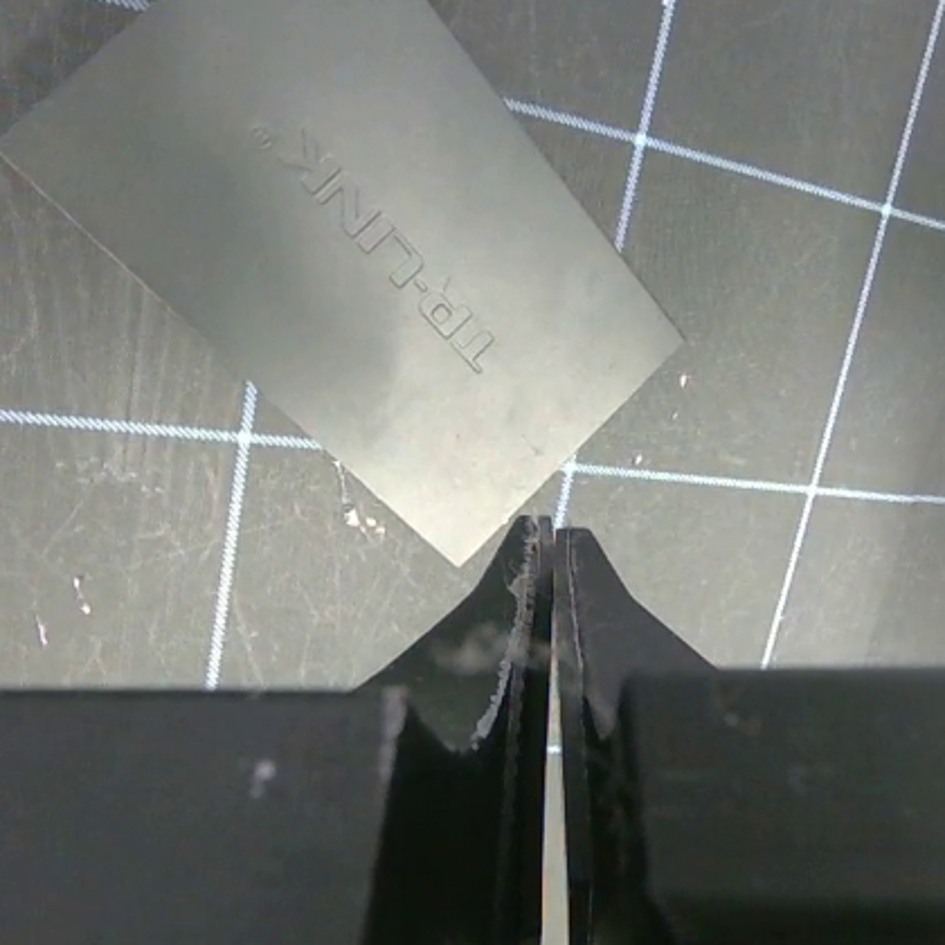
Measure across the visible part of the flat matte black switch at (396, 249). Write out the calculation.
True size ≈ 15.7 cm
Edges: (151, 5), (586, 439)
Size in pixels = √((586 − 151)² + (439 − 5)²) = 614 px
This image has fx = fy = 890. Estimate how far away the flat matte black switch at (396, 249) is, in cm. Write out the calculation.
Depth = focal length × true size ÷ size in pixels = 890 × 15.7 ÷ 614 = 22.8 cm
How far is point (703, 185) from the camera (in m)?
0.290
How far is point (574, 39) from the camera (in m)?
0.262
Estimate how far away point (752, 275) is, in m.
0.306
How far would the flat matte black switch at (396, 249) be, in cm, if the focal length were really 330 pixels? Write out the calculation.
Depth = focal length × true size ÷ size in pixels = 330 × 15.7 ÷ 614 = 8.4 cm
